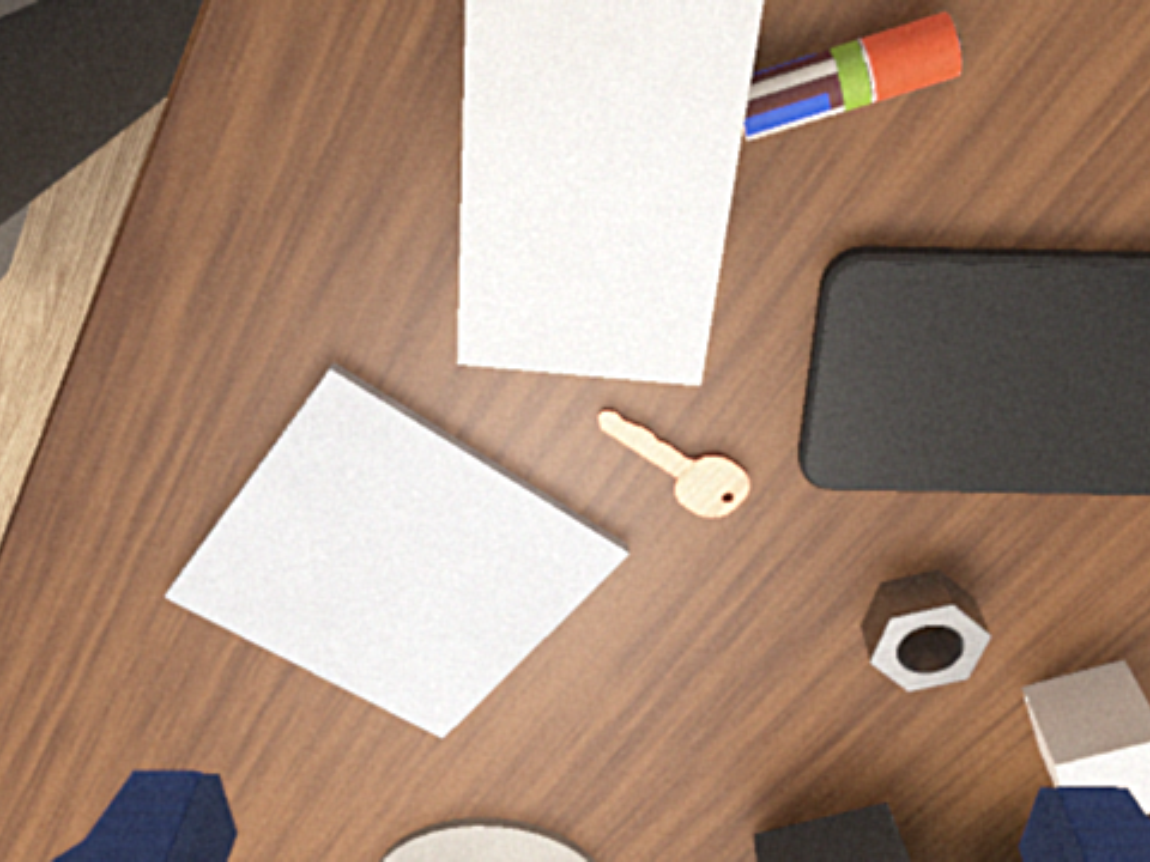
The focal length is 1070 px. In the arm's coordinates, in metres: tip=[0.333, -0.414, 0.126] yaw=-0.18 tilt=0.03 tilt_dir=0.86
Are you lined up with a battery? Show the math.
Battery: at (851, 75)
Where the gripper would land: (623, 338)
Gap right in the picture ≈ 0.050 m
Gap up in the picture ≈ 0.053 m
Picture right, in the arm's axes = (cos(yaw), sin(yaw)) = (cos(-0.18), sin(-0.18)) = (0.984, -0.179)
Picture up, in the arm's axes = (-sin(yaw), cos(yaw)) = (0.179, 0.984)
Move = gap right × picture right + gap up × picture up = 0.050 × (0.984, -0.179) + 0.053 × (0.179, 0.984) = (0.059, 0.043) m
New position = tip + move = (0.333, -0.414) + (0.059, 0.043) = (0.392, -0.371) m
Distance to move = √(0.059² + 0.043²) = 0.073 m
Lined up (within 0.02 m)? 0.073 ≥ 0.02, so no
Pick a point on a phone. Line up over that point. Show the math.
Phone: at (1086, 372)
Where the gripper would land: (623, 338)
Gap right in the picture ≈ 0.124 m
Gap up in the picture ≈ -0.026 m
Picture right, in the arm's axes = (cos(yaw), sin(yaw)) = (cos(-0.18), sin(-0.18)) = (0.984, -0.179)
Picture up, in the arm's axes = (-sin(yaw), cos(yaw)) = (0.179, 0.984)
Move = gap right × picture right + gap up × picture up = 0.124 × (0.984, -0.179) + (-0.026) × (0.179, 0.984) = (0.117, -0.048) m
New position = tip + move = (0.333, -0.414) + (0.117, -0.048) = (0.450, -0.462) m
Distance to move = √(0.117² + (-0.048)²) = 0.126 m
Already lined up (within 0.02 m)? 0.126 ≥ 0.02, so no
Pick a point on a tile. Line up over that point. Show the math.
Tile: at (394, 556)
Where the gripper would land: (623, 338)
Gap right in the picture ≈ -0.070 m
Gap up in the picture ≈ -0.093 m
Picture right, in the arm's axes = (cos(yaw), sin(yaw)) = (cos(-0.18), sin(-0.18)) = (0.984, -0.179)
Picture up, in the arm's axes = (-sin(yaw), cos(yaw)) = (0.179, 0.984)
Move = gap right × picture right + gap up × picture up = -0.070 × (0.984, -0.179) + (-0.093) × (0.179, 0.984) = (-0.086, -0.079) m
New position = tip + move = (0.333, -0.414) + (-0.086, -0.079) = (0.247, -0.493) m
Distance to move = √((-0.086)² + (-0.079)²) = 0.117 m
Already lined up (within 0.02 m)? 0.117 ≥ 0.02, so no
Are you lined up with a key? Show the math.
Key: at (691, 472)
Where the gripper would land: (623, 338)
Gap right in the picture ≈ 0.020 m
Gap up in the picture ≈ -0.063 m
Picture right, in the arm's axes = (cos(yaw), sin(yaw)) = (cos(-0.18), sin(-0.18)) = (0.984, -0.179)
Picture up, in the arm's axes = (-sin(yaw), cos(yaw)) = (0.179, 0.984)
Move = gap right × picture right + gap up × picture up = 0.020 × (0.984, -0.179) + (-0.063) × (0.179, 0.984) = (0.008, -0.066) m
New position = tip + move = (0.333, -0.414) + (0.008, -0.066) = (0.341, -0.480) m
Distance to move = √(0.008² + (-0.066)²) = 0.066 m
Lined up (within 0.02 m)? 0.066 ≥ 0.02, so no
